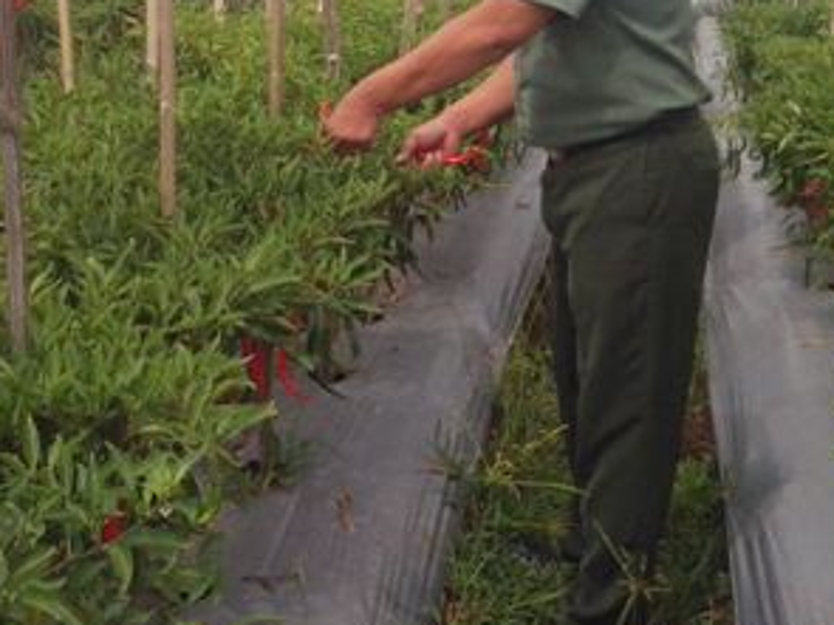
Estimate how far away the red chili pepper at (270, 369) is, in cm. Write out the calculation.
Endpoints: (263, 341), (263, 400)
Actual span ≈ 11.3 cm
Apparent span = 400 - 341 = 59 px
Focal length ≈ 1380 px
Depth = focal length × actual span / apparent span = 1380 × 11.3 / 59 = 264.3 cm
